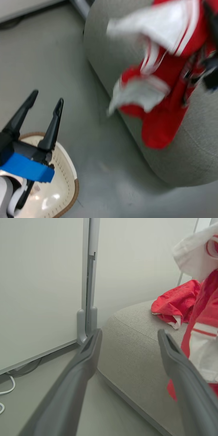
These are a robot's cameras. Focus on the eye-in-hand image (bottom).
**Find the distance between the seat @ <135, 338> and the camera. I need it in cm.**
41.7 cm.

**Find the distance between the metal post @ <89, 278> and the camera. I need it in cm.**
69.6 cm.

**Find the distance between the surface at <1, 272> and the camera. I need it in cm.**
47.7 cm.

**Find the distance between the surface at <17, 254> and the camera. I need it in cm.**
48.1 cm.

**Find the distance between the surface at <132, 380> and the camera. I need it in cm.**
43.8 cm.

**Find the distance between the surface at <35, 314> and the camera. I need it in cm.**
60.6 cm.

